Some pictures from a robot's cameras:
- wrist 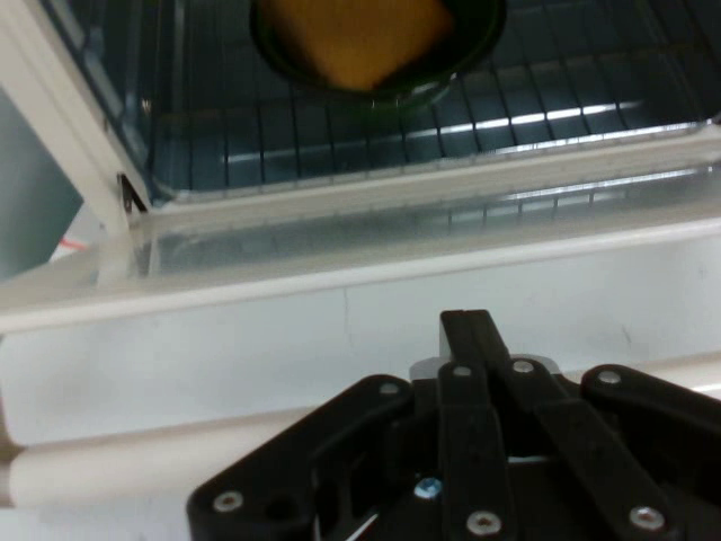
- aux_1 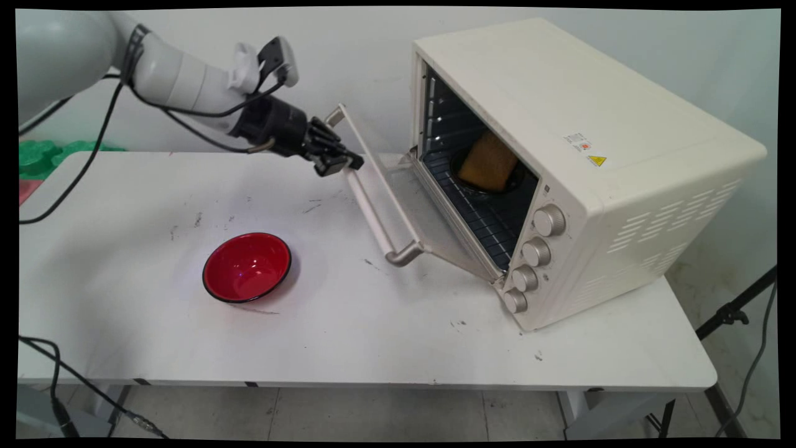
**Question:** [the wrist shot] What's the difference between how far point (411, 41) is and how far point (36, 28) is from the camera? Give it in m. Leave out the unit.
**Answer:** 0.116

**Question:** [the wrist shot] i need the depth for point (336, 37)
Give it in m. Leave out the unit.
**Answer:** 0.408

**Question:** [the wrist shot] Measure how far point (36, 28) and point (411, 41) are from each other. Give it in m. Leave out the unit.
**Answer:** 0.211

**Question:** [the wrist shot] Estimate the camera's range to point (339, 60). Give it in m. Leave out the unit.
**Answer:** 0.409

